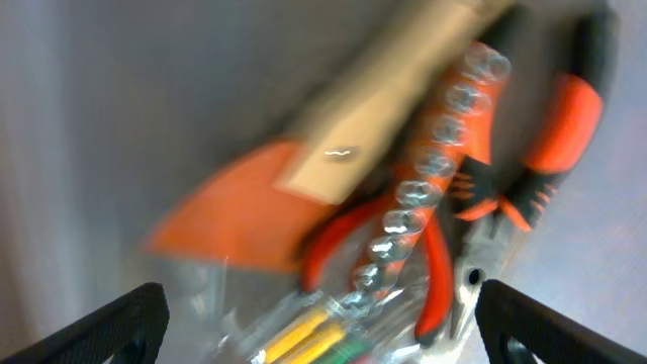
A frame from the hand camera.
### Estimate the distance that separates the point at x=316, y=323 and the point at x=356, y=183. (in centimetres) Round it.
10 cm

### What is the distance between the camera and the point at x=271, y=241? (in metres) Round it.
0.17 m

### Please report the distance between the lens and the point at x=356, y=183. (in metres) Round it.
0.16 m

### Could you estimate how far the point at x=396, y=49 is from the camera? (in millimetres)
136 mm

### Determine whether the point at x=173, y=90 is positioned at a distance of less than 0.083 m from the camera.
No

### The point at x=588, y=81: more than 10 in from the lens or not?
No

